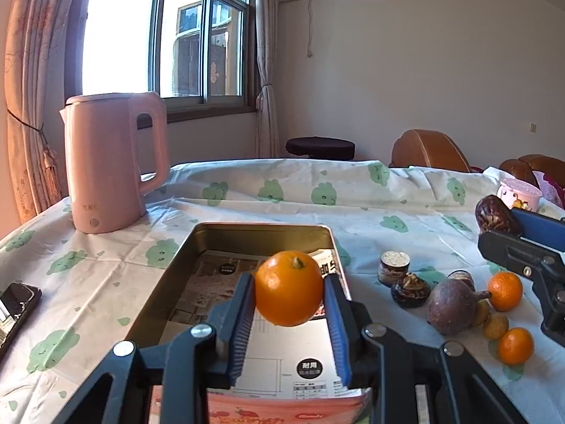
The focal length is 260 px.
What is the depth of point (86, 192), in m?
0.31
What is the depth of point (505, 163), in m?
1.91
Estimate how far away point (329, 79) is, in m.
2.29
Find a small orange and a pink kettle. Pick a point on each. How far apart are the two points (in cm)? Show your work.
Small orange: at (290, 286), depth: about 10.8 cm
Pink kettle: at (101, 154), depth: about 31.0 cm
Difference in the image plane: about 30.2 cm
Depth difference = 31.0 - 10.8 = 20.2 cm
Total distance = sqrt(difference in the image plane^2 + depth difference^2) = sqrt(30.2^2 + 20.2^2) = 36.3 cm
